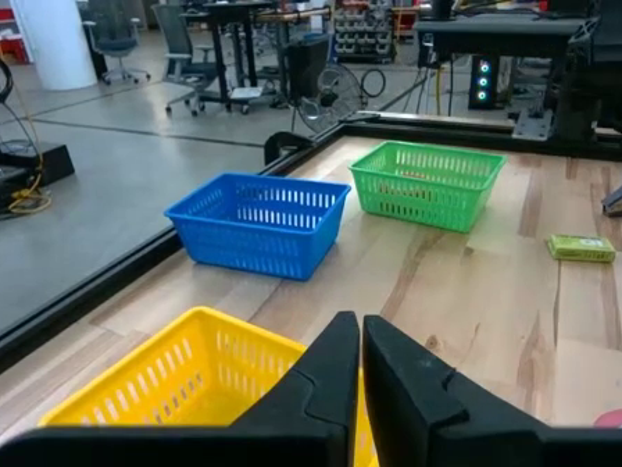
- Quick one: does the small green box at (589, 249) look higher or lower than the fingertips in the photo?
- In the photo, the small green box at (589, 249) appears higher than the fingertips.
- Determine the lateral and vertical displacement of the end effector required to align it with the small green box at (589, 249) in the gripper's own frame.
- The alignment correction needed for the small green box at (589, 249) in gripper coordinates is 27.2 cm right and 9.9 cm down.
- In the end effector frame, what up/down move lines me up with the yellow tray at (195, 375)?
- In the wrist view, the vertical jog that puts the tool tip in line with the yellow tray at (195, 375) is 13.2 cm down.
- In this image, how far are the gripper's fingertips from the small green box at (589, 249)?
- The small green box at (589, 249) is located 44.8 cm from the end effector's fingertips.
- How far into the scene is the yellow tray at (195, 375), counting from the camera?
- The estimated depth of the yellow tray at (195, 375) from the camera is 31.4 cm.
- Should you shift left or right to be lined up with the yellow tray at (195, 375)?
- The yellow tray at (195, 375) is positioned to the gripper's left.
